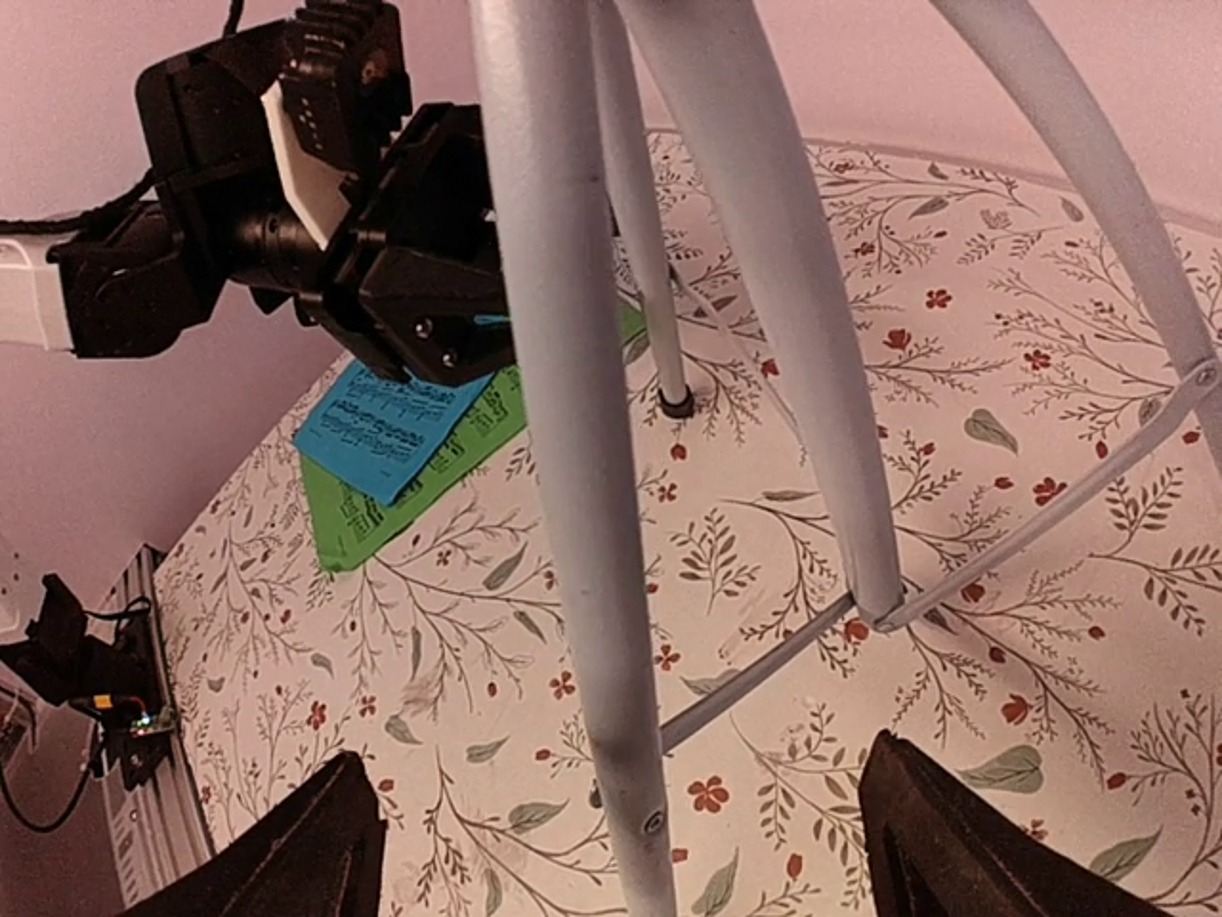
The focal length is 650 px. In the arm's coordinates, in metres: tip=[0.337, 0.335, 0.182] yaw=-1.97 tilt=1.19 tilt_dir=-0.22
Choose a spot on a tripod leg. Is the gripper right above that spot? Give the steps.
Tripod leg: at (566, 383)
Spot straight below the gripper: (807, 853)
Offset right in the picture ≈ 0.018 m, after correcting for the viewing angle (in raw pixels, the point is left of the landing spot)
Offset up in the picture ≈ 0.032 m
Picture right, in the arm's axes = (cos(yaw), sin(yaw)) = (cos(-1.97), sin(-1.97)) = (-0.389, -0.921)
Picture up, in the arm's axes = (-sin(yaw), cos(yaw)) = (0.921, -0.389)
Move = offset right × picture right + offset up × picture up = 0.018 × (-0.389, -0.921) + 0.032 × (0.921, -0.389) = (0.022, -0.029) m
New position = tip + move = (0.337, 0.335) + (0.022, -0.029) = (0.359, 0.306) m
Length of the move = √(0.022² + (-0.029)²) = 0.036 m
Lined up (within 0.02 m)? 0.036 ≥ 0.02, so no
